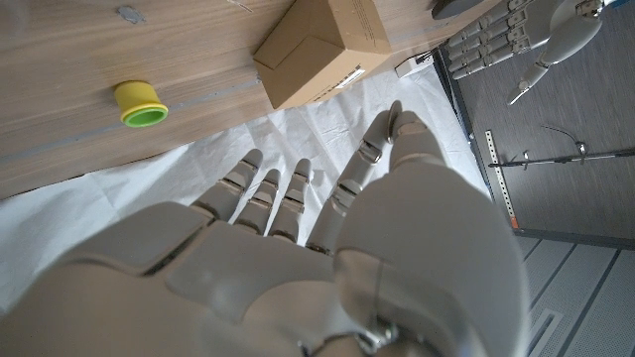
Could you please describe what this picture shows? A grey robotic hand reaches over a workspace with a wood-grain surface and white sheeting, where a few objects are lying, and another robotic hand is visible at the upper right.
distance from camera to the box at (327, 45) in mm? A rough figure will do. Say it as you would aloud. Two hundred sixty-five millimetres.
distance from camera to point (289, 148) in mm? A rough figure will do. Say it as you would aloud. Seven hundred forty millimetres.
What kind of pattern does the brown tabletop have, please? A wood-grain pattern.
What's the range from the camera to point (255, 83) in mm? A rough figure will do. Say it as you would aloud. Four hundred forty-nine millimetres.
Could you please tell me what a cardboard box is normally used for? It is normally used for storing or shipping things.
